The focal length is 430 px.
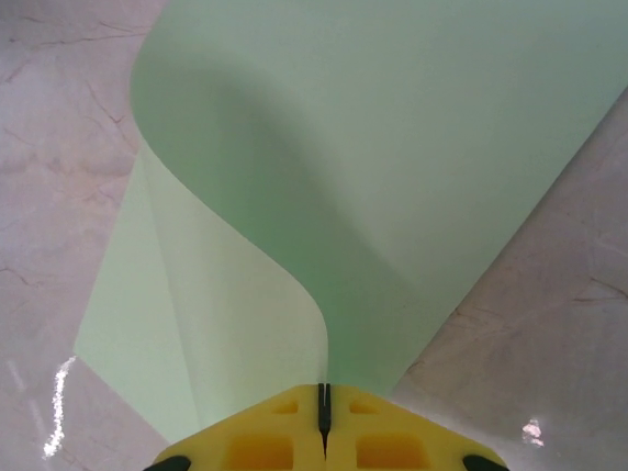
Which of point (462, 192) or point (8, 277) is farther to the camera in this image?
point (8, 277)

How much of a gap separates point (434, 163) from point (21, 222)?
0.14 metres

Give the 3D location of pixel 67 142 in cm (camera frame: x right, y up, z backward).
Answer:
(-7.8, 2.9, -13.6)

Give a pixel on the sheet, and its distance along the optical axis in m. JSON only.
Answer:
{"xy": [390, 147], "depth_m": 0.095}

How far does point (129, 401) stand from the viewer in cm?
14.5

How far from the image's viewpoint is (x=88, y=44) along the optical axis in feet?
0.41

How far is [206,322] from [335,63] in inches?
3.08

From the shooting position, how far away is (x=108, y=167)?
0.13 meters

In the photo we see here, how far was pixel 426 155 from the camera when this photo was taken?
9.2 centimetres

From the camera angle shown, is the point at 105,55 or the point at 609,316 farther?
the point at 105,55

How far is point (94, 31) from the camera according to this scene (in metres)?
0.12

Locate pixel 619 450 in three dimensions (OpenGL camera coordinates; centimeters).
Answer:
(6.2, -4.4, -8.5)

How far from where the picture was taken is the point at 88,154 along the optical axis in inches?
5.25

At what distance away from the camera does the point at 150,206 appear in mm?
126

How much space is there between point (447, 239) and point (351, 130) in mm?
32

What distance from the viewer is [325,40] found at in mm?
97

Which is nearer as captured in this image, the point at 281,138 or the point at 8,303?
the point at 281,138

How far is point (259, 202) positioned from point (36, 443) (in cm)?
15.0
